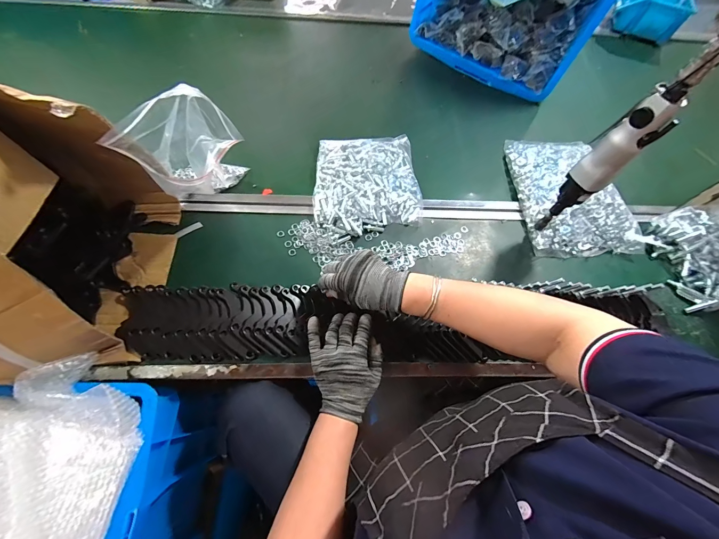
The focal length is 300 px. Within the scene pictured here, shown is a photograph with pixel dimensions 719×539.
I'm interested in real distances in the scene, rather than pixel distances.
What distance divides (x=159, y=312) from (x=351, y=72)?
682 mm

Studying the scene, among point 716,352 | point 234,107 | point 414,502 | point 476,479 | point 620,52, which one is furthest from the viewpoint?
point 620,52

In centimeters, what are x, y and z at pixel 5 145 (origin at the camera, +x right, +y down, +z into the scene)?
(-39.6, -13.9, 33.8)

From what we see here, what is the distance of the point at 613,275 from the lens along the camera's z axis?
1.810 feet

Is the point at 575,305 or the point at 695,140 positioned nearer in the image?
the point at 575,305

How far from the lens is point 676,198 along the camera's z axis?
2.255ft

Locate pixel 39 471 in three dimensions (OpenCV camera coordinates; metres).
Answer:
(-0.352, 0.222, 0.333)

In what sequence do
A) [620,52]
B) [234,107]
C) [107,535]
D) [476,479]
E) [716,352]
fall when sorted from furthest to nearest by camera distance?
[620,52], [234,107], [716,352], [107,535], [476,479]

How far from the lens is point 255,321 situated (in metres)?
0.464

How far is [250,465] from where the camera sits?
16.68 inches

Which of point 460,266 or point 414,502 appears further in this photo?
point 460,266

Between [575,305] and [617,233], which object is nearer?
[575,305]

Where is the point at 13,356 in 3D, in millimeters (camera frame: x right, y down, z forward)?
(-393, 99, 344)

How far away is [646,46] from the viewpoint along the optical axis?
887 mm

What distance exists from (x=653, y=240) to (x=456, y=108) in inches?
19.51

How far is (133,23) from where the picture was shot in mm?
798

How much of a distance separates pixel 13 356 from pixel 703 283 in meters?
1.016

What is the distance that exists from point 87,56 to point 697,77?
1.135 m

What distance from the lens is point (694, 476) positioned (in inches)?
7.04

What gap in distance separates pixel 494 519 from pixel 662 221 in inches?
25.48

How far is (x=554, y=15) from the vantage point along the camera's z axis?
68.0cm

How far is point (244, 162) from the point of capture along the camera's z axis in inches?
26.68

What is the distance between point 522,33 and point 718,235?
23.44 inches
